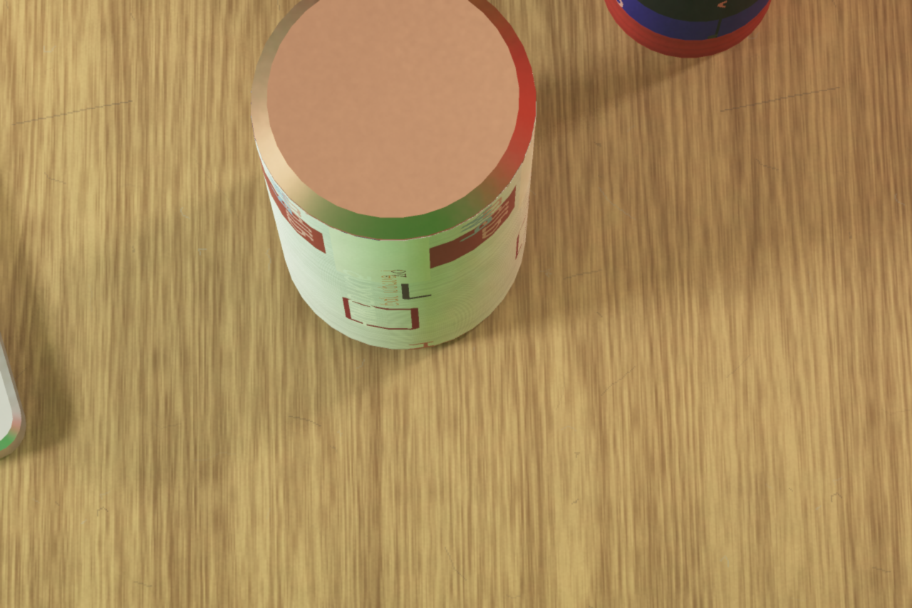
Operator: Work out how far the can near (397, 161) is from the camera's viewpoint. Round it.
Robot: 62 cm
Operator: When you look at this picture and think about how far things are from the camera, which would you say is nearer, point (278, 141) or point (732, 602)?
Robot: point (278, 141)
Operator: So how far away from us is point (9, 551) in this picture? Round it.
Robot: 72 cm
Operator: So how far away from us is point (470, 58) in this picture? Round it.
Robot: 62 cm
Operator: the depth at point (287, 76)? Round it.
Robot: 62 cm
